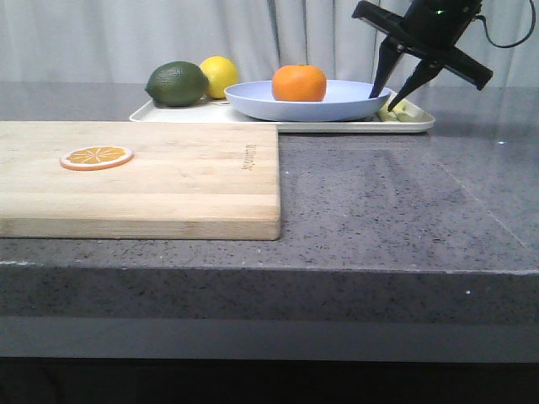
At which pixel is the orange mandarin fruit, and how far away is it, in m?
(290, 82), 0.532 m
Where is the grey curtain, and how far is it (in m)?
(41, 40), 0.803 m
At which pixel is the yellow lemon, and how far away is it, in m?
(221, 73), 0.643 m
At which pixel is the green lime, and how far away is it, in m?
(174, 83), 0.586 m
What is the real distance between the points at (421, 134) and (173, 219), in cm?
34.9
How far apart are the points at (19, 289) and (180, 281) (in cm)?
10.0
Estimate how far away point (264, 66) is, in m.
0.832
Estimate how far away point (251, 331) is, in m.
0.288
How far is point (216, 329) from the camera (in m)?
0.288
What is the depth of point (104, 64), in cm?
83.1
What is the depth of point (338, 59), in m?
0.813
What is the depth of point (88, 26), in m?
0.796
